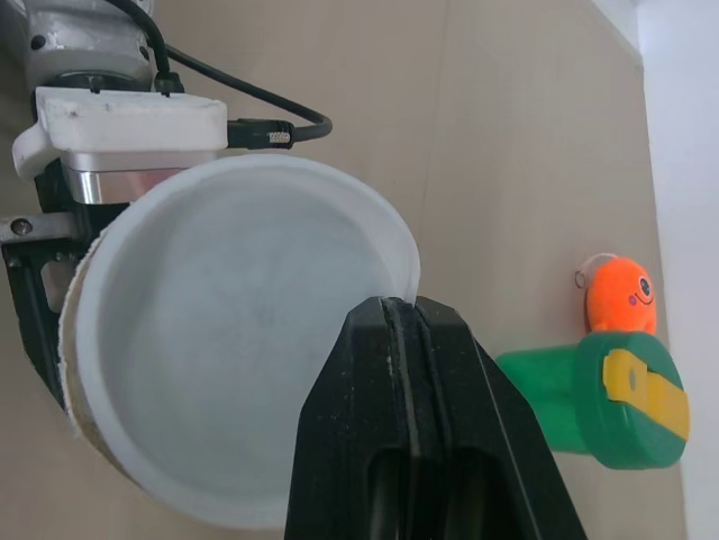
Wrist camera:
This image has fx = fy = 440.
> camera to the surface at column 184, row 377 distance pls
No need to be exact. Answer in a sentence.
The surface at column 184, row 377 has a depth from the camera of 94 mm.
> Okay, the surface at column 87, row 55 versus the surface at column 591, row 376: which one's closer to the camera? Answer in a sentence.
Of the surface at column 87, row 55 and the surface at column 591, row 376, the shallower in depth is the surface at column 87, row 55.
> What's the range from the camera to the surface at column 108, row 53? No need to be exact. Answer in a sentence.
In this image, the depth of the surface at column 108, row 53 is roughly 160 mm.
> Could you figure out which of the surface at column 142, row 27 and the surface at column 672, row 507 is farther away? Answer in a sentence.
Checking the surface at column 142, row 27 against the surface at column 672, row 507, the farther from the camera turns out to be the surface at column 672, row 507.
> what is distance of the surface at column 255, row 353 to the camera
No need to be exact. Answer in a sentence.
The surface at column 255, row 353 lies at roughly 103 mm from the camera.
